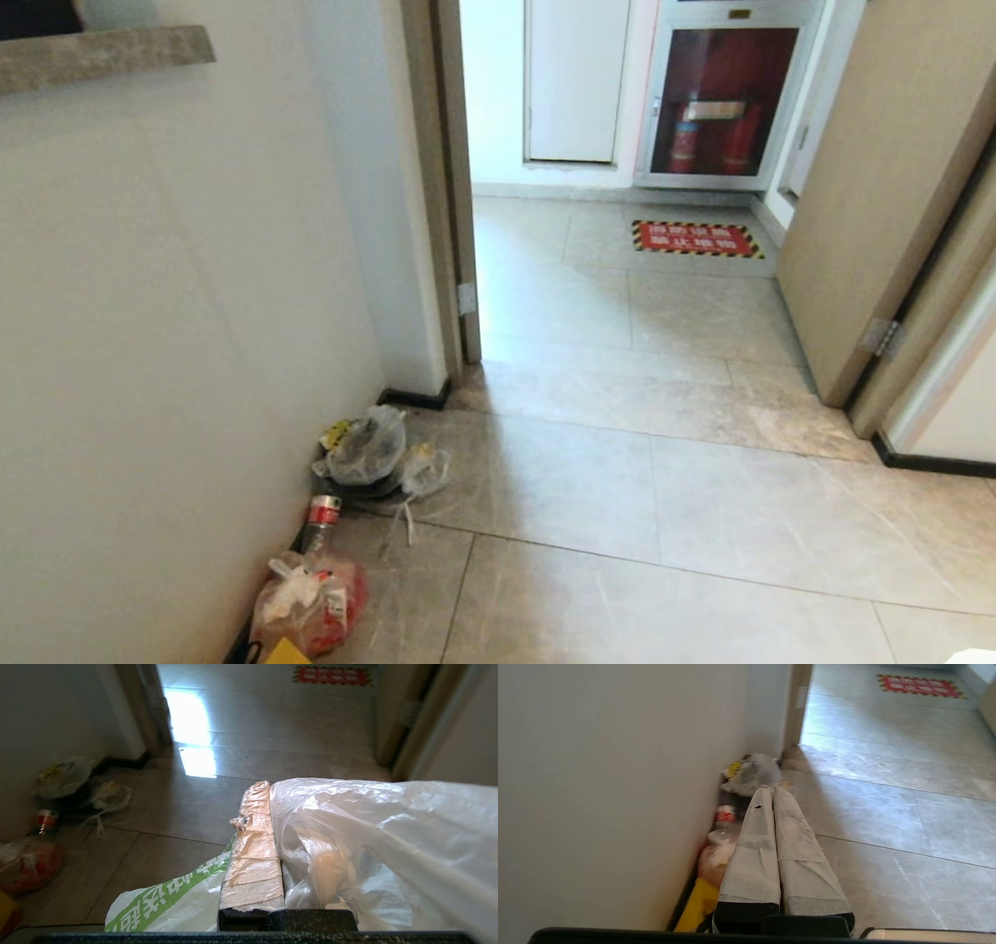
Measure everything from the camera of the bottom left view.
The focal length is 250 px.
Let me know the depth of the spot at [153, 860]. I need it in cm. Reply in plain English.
The spot at [153, 860] has a depth from the camera of 86.1 cm.
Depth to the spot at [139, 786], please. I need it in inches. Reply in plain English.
The spot at [139, 786] has a depth from the camera of 44.5 in.
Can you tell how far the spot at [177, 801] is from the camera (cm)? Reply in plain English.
The spot at [177, 801] has a depth from the camera of 105.6 cm.
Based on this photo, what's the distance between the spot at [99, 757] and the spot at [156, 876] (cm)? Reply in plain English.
The spot at [99, 757] and the spot at [156, 876] sit about 70.9 cm from each other.
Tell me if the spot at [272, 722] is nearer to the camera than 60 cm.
no
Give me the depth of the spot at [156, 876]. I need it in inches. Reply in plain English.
The distance between the lens and the spot at [156, 876] is 32.2 in.
